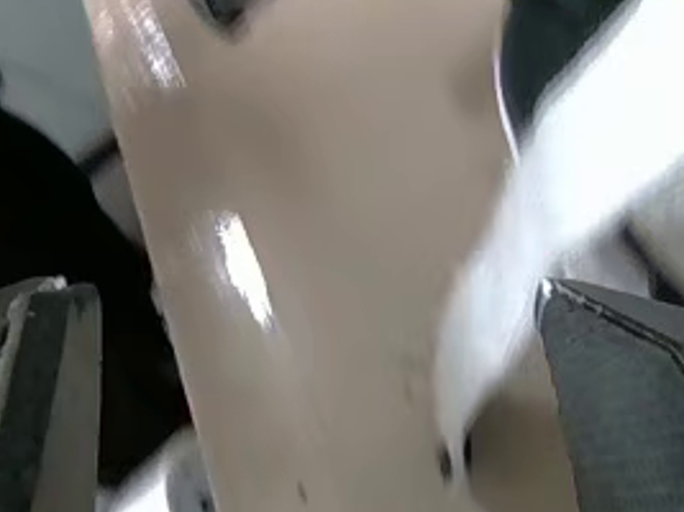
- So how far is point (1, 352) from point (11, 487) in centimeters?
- 1.4 cm
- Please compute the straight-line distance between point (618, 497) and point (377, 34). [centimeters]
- 18.1 cm
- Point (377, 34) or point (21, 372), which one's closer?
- point (21, 372)
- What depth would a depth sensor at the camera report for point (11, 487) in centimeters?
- 6.2 cm
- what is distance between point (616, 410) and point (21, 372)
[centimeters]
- 5.0 cm
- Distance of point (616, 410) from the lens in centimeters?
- 8.9 cm
